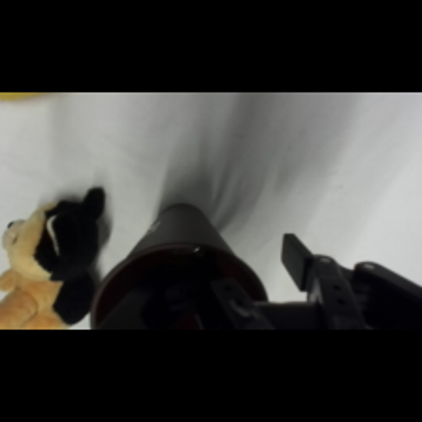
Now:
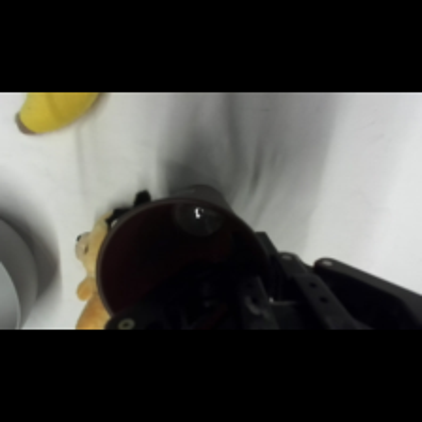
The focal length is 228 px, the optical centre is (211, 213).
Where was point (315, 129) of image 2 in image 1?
[283, 165]
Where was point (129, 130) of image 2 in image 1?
[95, 122]
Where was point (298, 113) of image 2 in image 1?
[270, 147]
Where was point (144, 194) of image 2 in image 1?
[97, 192]
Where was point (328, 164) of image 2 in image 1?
[289, 201]
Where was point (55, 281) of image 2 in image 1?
out of view
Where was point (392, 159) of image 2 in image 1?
[346, 209]
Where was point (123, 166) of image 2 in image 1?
[81, 157]
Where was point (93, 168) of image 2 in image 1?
[47, 151]
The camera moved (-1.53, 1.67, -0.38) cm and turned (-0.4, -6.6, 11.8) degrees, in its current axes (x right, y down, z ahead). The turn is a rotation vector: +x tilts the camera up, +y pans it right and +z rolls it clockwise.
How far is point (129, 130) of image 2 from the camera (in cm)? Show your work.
Same point in image 1: (95, 122)
Lens distortion: small
Corrected for the turn = (95, 122) rotated by (0.4, 6.6, -11.8) degrees = (111, 147)
Parallax in x = 111 - 129 = -18 px
Pixels from centre = 111 - 211 = -100 px
Depth = (focal length × move right - pixels from centre × move ahead) / parallax = (228 × (-1.53) - (-100) × (-0.38)) / (-18) = (-348.84 - 38) / (-18) = -386.84 / (-18) = 21.5 cm
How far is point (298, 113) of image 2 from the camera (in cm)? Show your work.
Same point in image 1: (270, 147)
Lens distortion: small
Corrected for the turn = (270, 147) rotated by (0.4, 6.6, -11.8) degrees = (283, 129)
Parallax in y = 129 - 113 = 16 px
Pixels from centre = 129 - 213 = -84 px
Depth = (focal length × move down - pixels from centre × move ahead) / parallax = (228 × 1.67 - (-84) × (-0.38)) / 16 = (380.76 - 31.92) / 16 = 348.84 / 16 = 21.8 cm
